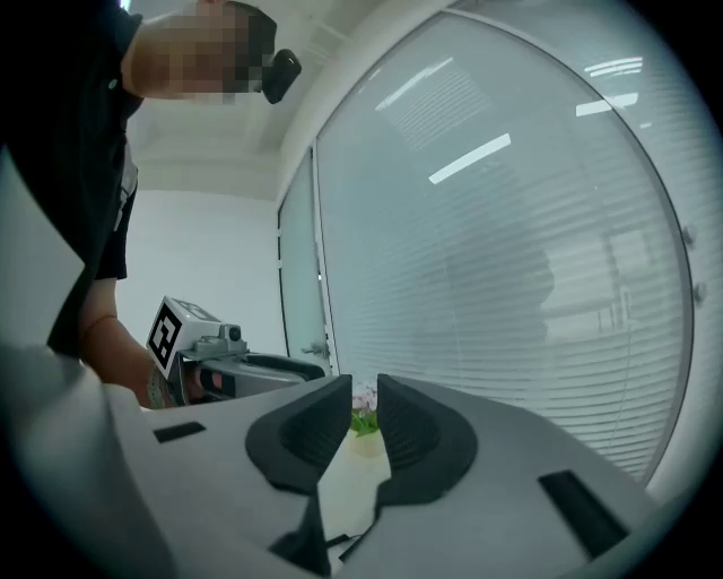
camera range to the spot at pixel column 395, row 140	47.7 cm
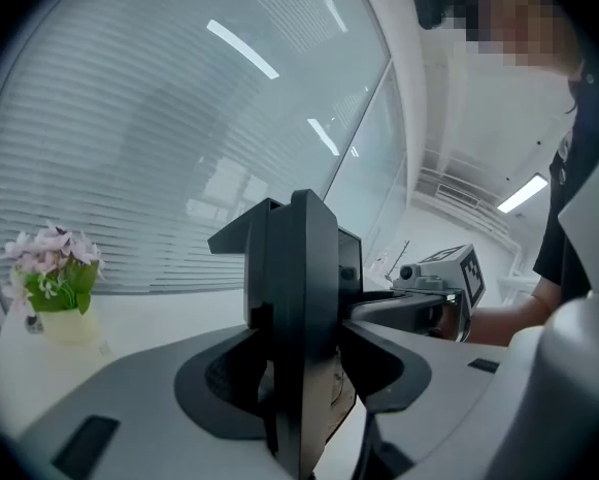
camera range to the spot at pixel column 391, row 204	179.8 cm
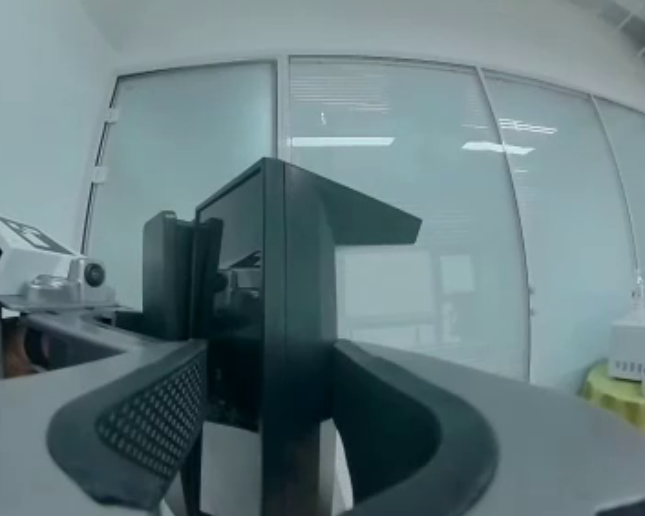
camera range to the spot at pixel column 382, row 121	118.2 cm
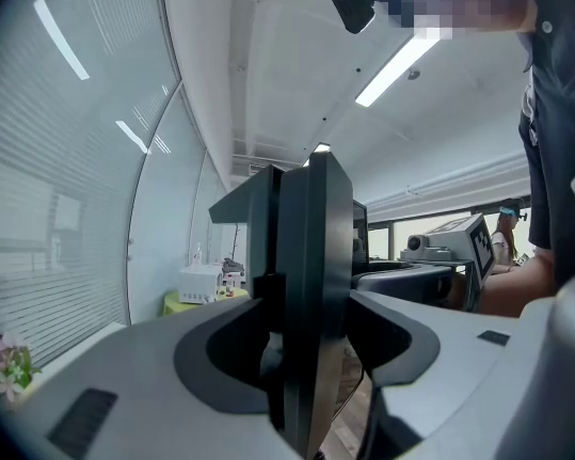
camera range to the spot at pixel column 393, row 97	151.1 cm
